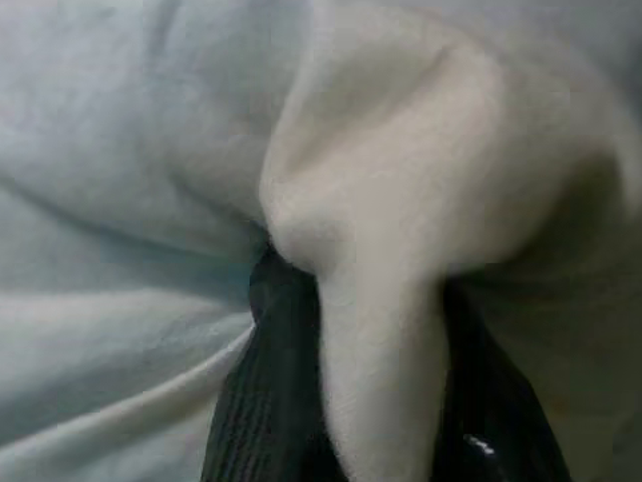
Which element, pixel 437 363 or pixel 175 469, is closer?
pixel 437 363

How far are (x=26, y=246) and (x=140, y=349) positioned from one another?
27 millimetres

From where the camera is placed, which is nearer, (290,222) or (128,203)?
(290,222)

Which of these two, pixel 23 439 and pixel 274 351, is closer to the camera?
pixel 274 351

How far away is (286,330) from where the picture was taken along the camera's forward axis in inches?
2.53

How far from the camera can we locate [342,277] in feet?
0.217

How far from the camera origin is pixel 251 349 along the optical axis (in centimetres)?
6.6

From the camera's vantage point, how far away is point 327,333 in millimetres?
64

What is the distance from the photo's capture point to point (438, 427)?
0.061 m

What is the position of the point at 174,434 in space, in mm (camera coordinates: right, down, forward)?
(-25, 33, 93)

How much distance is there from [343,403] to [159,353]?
0.164 ft

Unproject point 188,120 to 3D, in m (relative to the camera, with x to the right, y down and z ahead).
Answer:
(-0.019, -0.018, 0.080)

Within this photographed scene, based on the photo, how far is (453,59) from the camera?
0.205 ft

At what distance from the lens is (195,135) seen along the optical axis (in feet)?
0.260

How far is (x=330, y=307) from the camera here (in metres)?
0.065

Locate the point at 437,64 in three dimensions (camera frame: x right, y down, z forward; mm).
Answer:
(13, -20, 63)

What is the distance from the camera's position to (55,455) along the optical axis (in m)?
0.092

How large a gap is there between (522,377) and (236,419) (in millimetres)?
34

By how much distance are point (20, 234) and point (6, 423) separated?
31mm

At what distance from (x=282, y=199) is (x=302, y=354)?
18mm
